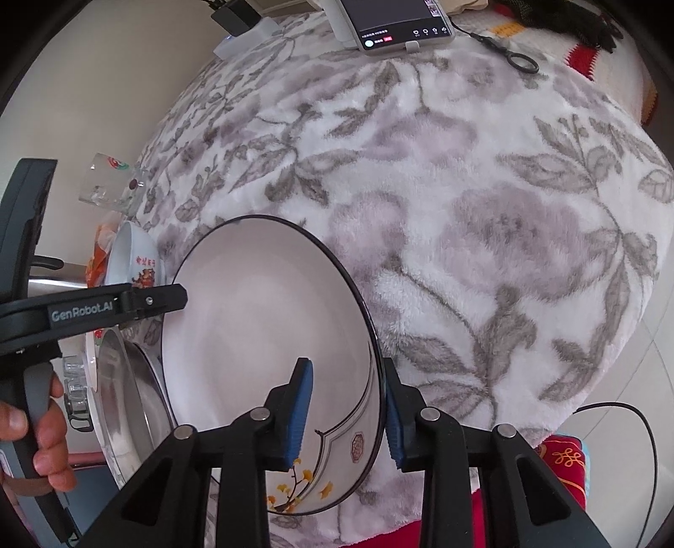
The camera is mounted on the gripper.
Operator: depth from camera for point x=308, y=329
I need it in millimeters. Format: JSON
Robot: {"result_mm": 137}
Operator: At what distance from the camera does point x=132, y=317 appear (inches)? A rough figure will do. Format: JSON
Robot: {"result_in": 4}
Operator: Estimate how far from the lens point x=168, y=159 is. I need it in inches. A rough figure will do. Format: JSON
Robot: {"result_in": 11}
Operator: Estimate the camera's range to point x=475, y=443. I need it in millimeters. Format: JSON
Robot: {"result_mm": 64}
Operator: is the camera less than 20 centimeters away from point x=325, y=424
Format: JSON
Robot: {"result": true}
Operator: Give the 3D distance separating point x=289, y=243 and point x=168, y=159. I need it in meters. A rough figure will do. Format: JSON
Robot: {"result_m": 0.31}
